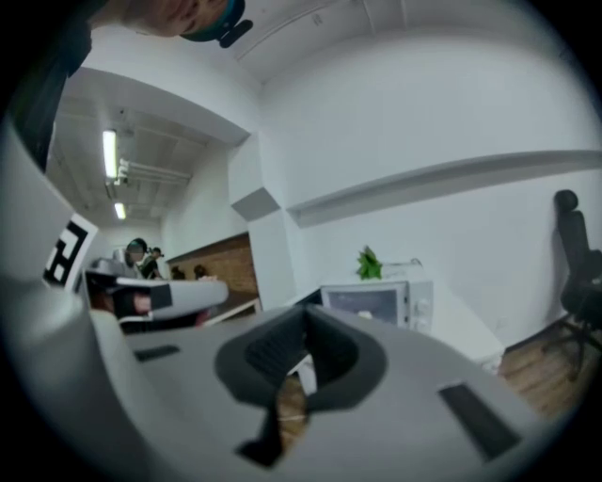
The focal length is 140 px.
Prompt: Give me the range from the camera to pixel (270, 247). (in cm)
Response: 104 cm

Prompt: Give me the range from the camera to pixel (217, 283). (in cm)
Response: 12 cm

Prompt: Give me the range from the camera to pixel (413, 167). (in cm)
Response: 57 cm

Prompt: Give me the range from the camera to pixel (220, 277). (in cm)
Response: 184 cm

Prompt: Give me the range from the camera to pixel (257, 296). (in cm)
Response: 140 cm

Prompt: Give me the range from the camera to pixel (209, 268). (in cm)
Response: 204 cm

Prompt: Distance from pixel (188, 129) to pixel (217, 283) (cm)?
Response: 279 cm

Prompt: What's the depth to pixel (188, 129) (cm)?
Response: 151 cm

